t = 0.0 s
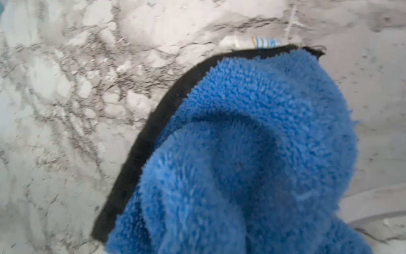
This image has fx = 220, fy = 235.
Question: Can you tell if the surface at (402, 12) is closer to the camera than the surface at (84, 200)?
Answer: Yep

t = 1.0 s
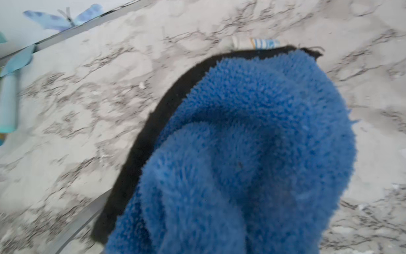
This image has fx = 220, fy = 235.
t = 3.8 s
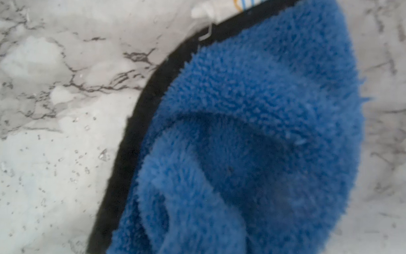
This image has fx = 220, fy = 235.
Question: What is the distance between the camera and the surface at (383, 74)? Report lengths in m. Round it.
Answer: 0.08 m

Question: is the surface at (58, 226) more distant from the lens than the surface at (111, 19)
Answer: Yep

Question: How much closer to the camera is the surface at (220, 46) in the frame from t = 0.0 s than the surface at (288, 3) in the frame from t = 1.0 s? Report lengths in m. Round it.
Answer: 0.09 m

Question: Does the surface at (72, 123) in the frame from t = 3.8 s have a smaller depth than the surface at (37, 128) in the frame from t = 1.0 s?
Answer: Yep

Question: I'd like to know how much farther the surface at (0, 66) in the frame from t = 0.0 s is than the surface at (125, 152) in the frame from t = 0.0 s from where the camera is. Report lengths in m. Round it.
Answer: 0.14 m

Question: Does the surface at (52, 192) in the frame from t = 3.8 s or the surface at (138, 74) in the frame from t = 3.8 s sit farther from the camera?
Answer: The surface at (52, 192) in the frame from t = 3.8 s

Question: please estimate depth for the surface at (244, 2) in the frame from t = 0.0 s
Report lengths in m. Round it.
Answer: 0.20 m

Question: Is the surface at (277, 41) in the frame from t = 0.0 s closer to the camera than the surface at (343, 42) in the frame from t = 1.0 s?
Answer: Yep

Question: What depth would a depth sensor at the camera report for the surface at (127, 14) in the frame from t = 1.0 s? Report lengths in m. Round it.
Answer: 0.39 m

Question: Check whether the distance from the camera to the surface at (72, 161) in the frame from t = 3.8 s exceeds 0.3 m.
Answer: Nope

